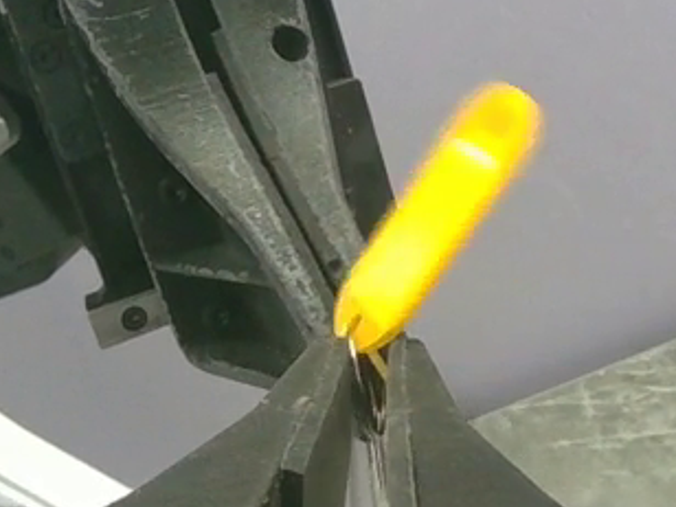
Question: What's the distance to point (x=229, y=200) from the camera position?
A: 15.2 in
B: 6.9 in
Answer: B

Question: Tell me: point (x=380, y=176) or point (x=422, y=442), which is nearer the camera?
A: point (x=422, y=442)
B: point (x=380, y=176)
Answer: A

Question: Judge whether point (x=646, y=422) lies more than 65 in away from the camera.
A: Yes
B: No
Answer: B

